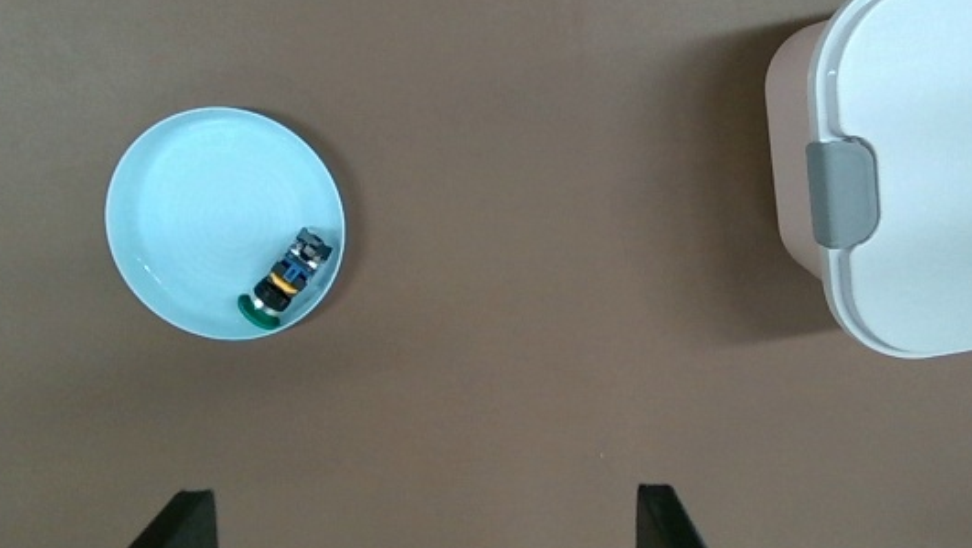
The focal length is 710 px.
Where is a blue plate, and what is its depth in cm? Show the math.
Position in the image: (211, 195)
Endpoints: (107, 224), (343, 224)
Apparent size = 343 - 107 = 236 px
True size: about 18.4 cm
Depth = focal length * true size / apparent size = 710 * 18.4 / 236 = 55.4 cm
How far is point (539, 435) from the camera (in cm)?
61.2
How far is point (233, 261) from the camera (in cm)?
57.1
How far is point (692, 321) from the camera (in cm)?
59.4
